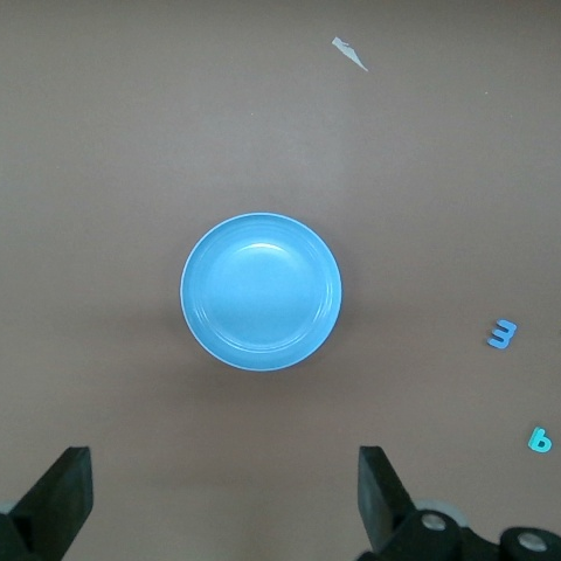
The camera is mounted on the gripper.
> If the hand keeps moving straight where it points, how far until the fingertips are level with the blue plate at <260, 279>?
0.415 m
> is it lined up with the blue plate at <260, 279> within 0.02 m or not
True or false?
False
